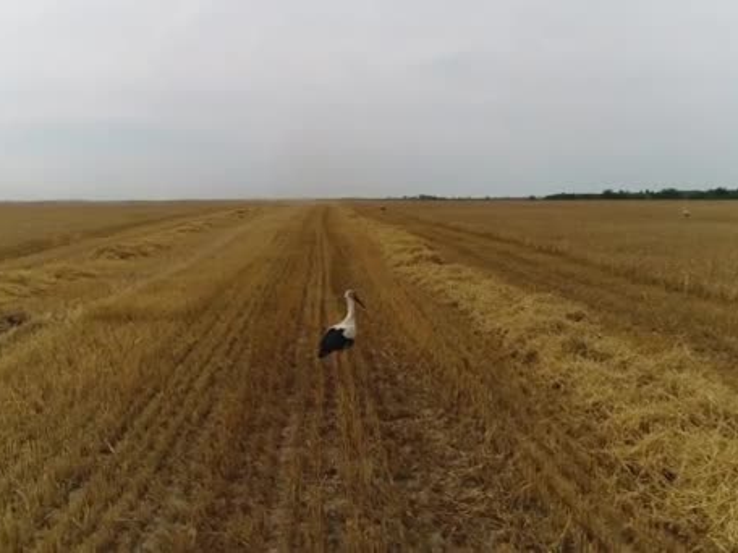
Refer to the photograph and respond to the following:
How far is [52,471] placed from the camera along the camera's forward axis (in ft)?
14.2

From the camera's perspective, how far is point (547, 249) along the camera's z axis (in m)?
22.3

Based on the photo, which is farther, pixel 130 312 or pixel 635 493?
pixel 130 312

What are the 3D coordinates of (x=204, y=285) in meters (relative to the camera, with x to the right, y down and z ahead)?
(-4.47, 0.24, 13.25)

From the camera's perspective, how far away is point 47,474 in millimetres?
4287

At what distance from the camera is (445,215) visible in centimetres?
5895

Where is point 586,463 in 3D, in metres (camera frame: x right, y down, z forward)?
(2.03, 1.74, 4.45)

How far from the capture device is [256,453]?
475 centimetres

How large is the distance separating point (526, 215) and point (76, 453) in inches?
2121

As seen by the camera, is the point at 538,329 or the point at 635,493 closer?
the point at 635,493

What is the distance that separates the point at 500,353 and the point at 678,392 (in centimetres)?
274

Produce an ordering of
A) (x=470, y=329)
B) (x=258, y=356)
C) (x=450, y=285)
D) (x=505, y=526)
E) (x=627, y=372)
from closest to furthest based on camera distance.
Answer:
(x=505, y=526) < (x=627, y=372) < (x=258, y=356) < (x=470, y=329) < (x=450, y=285)

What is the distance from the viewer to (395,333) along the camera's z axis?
892 cm

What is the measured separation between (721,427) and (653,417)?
0.61 m

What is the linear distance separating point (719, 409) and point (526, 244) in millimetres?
20693

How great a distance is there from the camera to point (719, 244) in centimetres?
2197

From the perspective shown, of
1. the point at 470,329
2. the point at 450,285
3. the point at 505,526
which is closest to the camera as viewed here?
the point at 505,526

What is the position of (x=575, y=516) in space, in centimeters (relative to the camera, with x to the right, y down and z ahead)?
(158, 184, 365)

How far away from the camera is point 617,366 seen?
6.63 meters

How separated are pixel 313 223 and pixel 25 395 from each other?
117 ft

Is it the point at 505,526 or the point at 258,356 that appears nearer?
the point at 505,526

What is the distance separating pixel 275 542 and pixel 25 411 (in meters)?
3.88

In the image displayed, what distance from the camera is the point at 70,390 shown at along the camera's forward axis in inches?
242
